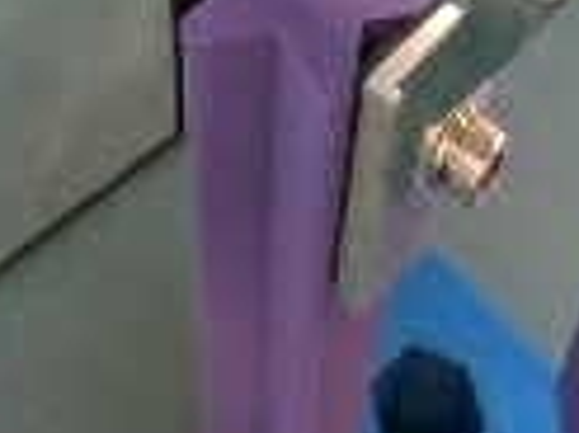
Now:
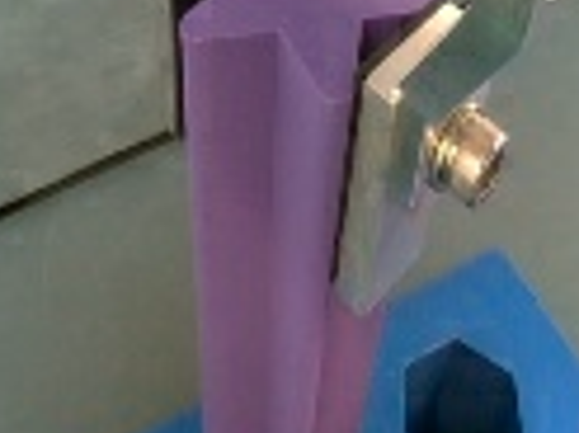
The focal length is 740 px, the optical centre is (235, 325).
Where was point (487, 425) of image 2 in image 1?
[446, 419]
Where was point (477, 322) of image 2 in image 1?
[424, 323]
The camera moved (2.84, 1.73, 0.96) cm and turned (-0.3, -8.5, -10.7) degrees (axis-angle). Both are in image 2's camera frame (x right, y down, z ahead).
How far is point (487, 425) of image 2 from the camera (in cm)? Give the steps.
Same point in image 1: (446, 419)
Lens distortion: small, but non-square pixels can throw off triangulation
Estimated depth ≈ 28.5 cm
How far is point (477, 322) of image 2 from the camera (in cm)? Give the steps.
Same point in image 1: (424, 323)
Lens distortion: small
Corrected for the turn = (424, 323) rotated by (0.3, 8.5, 10.7) degrees = (543, 366)
Parallax in x = 543 - 477 = 66 px
Pixels from centre = 543 - 235 = 308 px
Depth = (focal length × move right - pixels from centre × move ahead) / parallax = (740 × 2.84 - 308 × 0.96) / 66 = (2101.6 - 295.68) / 66 = 1805.92 / 66 = 27.4 cm
